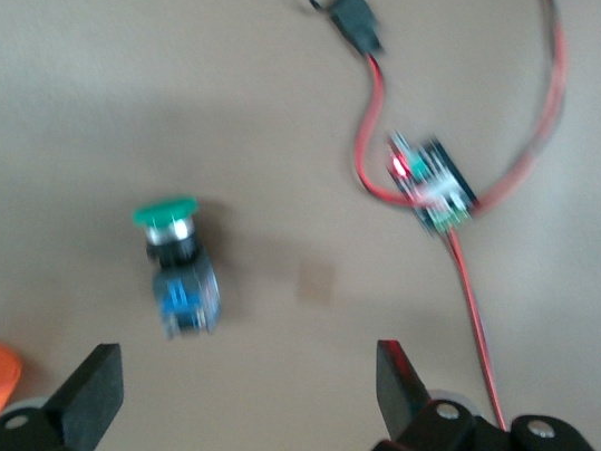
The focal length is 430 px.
The lone green button at pixel (x=176, y=270), left of the hand or right of it? -> left
In the end effector's frame, what's the up/down move from the current aim to the lone green button at pixel (x=176, y=270) in inches? -> 0.2 inches up
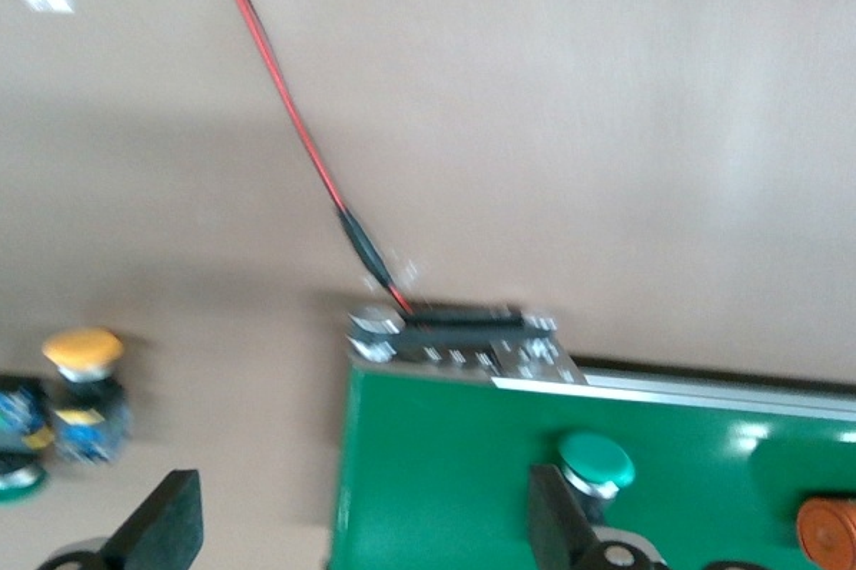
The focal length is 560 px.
The yellow-capped button at pixel (x=82, y=350), left of the hand or right of it? -> left
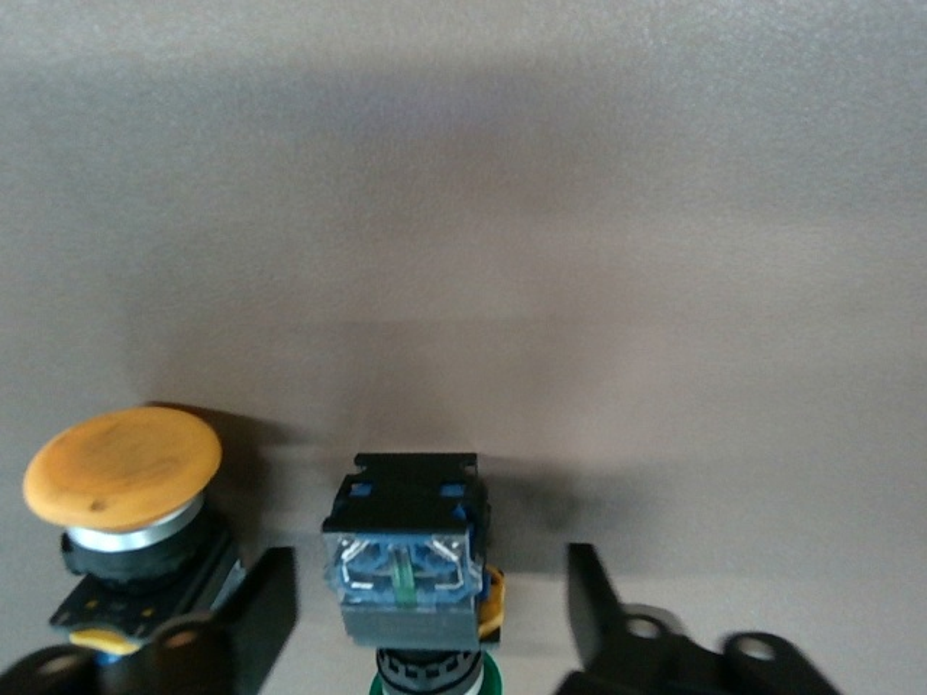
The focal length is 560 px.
The orange-yellow button at pixel (x=125, y=466), left of the hand or right of it? -> left
